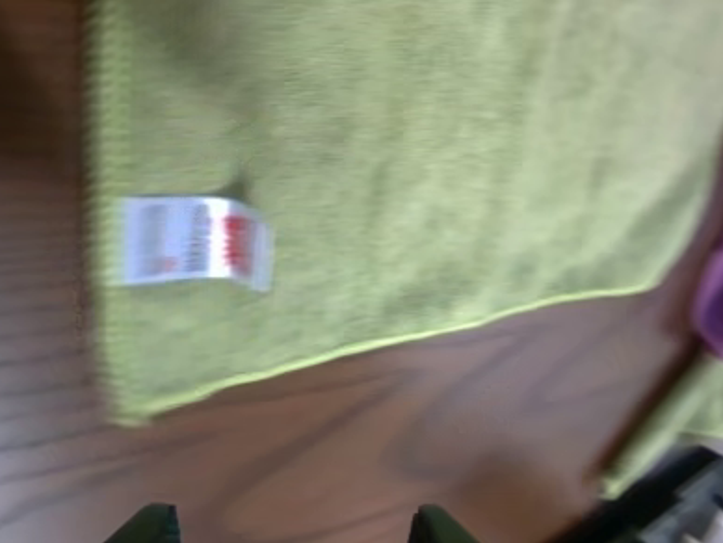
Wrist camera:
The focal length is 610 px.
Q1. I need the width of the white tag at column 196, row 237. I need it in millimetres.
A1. 20mm.

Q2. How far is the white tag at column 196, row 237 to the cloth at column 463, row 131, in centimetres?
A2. 9.9cm.

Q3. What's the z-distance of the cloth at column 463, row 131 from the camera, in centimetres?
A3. 19.3cm.

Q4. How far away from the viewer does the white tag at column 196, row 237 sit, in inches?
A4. 5.9in.

